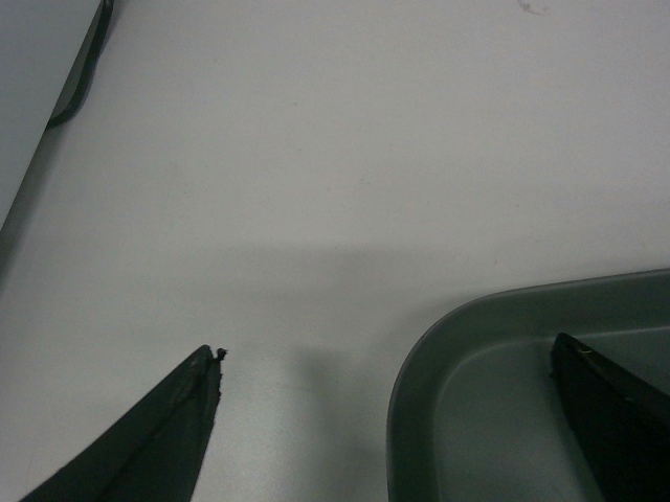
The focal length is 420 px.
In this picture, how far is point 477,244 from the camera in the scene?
0.124 meters

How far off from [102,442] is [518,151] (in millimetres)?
136

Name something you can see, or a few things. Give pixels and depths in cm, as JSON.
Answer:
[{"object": "tray", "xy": [492, 387], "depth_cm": 10.5}]

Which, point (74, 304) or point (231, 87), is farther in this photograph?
point (231, 87)

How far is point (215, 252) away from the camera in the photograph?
143 mm

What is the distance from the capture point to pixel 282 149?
0.519ft

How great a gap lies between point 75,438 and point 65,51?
0.157 meters

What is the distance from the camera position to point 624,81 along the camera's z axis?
14.1cm

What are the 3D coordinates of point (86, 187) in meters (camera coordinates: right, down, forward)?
(-0.102, -0.029, 0.168)

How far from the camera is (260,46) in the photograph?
0.185 m

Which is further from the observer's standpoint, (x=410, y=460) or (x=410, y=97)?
(x=410, y=97)

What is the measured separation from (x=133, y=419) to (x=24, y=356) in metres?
0.098

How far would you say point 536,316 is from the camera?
0.353ft

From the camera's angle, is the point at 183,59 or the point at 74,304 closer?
the point at 74,304

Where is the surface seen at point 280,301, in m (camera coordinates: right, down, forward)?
(-0.019, 0.013, 0.133)

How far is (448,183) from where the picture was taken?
0.136m

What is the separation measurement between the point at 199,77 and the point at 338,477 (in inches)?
6.58

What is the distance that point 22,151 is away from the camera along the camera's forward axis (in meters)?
0.160
